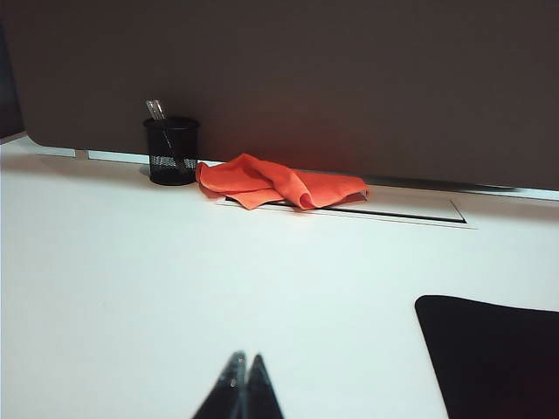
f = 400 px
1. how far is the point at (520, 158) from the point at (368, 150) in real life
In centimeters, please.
Approximately 25.6 centimeters.
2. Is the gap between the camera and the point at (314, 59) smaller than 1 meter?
Yep.
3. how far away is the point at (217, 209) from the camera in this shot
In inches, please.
Approximately 23.9 inches.
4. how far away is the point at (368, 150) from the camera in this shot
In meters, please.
Approximately 0.707 meters.
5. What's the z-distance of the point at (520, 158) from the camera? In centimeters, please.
Approximately 68.3 centimeters.
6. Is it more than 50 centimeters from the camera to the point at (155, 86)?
Yep.
